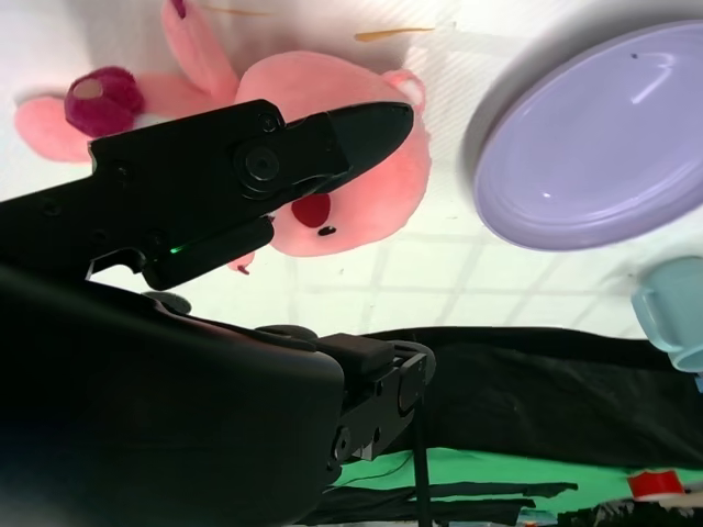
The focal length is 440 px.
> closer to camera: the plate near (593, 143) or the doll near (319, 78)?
The doll.
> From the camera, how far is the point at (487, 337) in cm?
87.7 centimetres.
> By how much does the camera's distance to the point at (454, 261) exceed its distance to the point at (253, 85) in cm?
21.1 centimetres.
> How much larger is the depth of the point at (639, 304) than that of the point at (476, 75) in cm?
18.1 centimetres.
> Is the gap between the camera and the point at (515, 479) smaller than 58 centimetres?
No.
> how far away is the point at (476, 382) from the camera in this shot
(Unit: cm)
84.0 centimetres.
